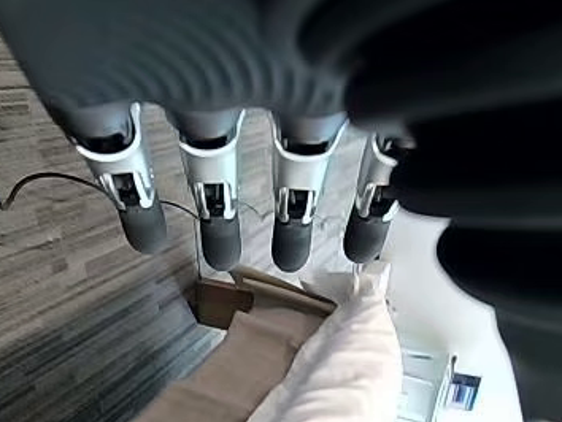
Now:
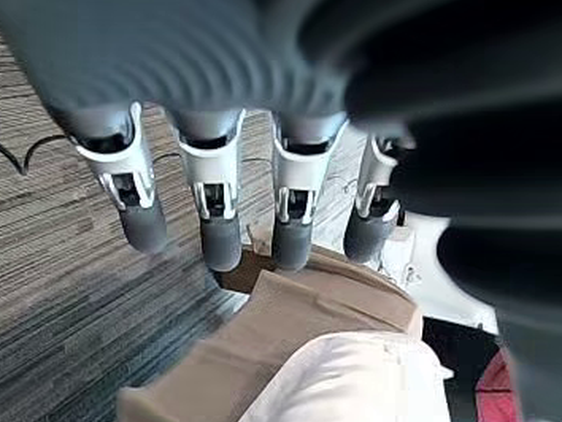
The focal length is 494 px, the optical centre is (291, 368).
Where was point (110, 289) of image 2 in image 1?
[84, 327]
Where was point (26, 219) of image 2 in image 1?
out of view
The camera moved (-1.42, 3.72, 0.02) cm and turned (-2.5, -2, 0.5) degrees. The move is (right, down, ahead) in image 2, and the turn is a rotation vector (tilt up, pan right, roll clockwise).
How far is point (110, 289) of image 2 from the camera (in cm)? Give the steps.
Same point in image 1: (84, 327)
Lens distortion: small
Without the rotation = (84, 327) rotated by (2.5, 2, -0.5) degrees = (103, 308)
Parallax in y = 308 − 289 = 19 px
Pixels from centre = 308 − 368 = -60 px
Depth = (focal length × move down − pixels from centre × move ahead) / parallax = (494 × 3.72 − (-60) × 0.02) / 19 = (1837.68 − (-1.2)) / 19 = 1838.88 / 19 = 96.8 cm
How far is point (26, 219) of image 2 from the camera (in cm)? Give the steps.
Same point in image 1: out of view, so can't triangulate
Depth ≈ 78.3 cm
